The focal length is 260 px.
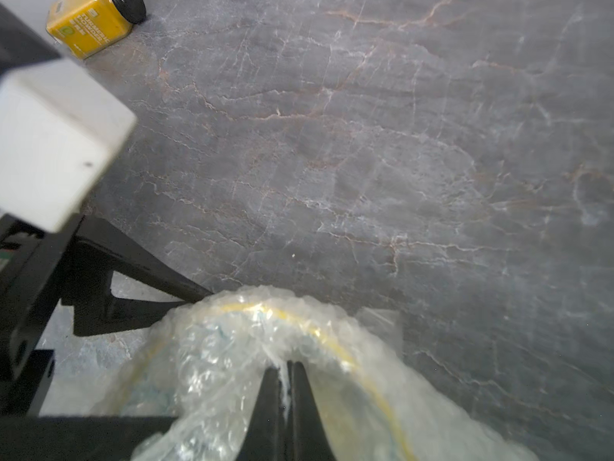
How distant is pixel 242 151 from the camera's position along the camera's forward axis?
0.644 ft

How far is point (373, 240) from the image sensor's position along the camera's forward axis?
153 millimetres

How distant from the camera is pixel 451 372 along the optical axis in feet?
0.416

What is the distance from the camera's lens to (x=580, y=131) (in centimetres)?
14.5

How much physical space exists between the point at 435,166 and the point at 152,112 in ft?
0.819

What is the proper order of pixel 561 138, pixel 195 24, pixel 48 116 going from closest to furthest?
1. pixel 48 116
2. pixel 561 138
3. pixel 195 24

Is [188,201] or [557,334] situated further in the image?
[188,201]

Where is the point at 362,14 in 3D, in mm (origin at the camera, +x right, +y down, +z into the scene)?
(42, -156, 205)

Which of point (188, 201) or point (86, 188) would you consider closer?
point (86, 188)

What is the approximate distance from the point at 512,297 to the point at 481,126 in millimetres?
89

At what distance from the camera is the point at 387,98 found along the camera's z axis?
0.178 m

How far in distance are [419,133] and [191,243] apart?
0.551 ft

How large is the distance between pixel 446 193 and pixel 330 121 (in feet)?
0.285

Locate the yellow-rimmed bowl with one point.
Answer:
(352, 407)

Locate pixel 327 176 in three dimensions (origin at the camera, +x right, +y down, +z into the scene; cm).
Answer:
(1.3, -3.3, 17.2)

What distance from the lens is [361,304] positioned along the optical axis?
144 millimetres

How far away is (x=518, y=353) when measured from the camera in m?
0.124

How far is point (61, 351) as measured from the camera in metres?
0.184
